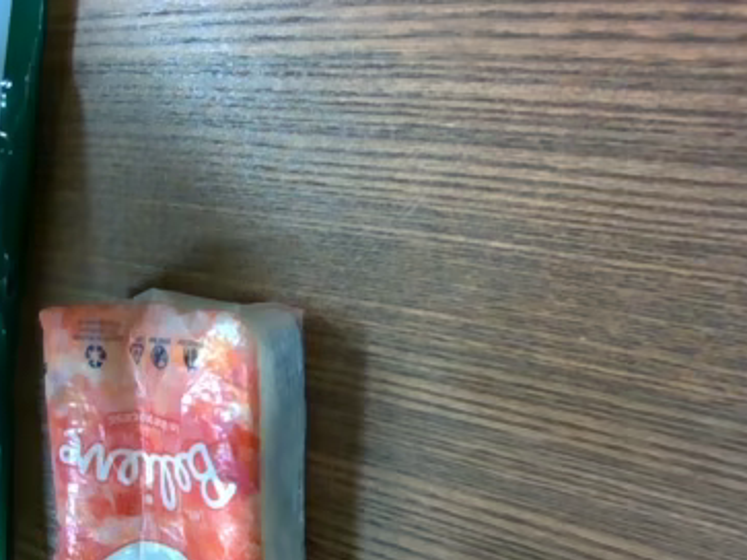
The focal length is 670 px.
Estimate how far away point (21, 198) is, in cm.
16.4
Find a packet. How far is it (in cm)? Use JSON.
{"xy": [178, 414], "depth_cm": 12.6}
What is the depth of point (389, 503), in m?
0.14
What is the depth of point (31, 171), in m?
0.17
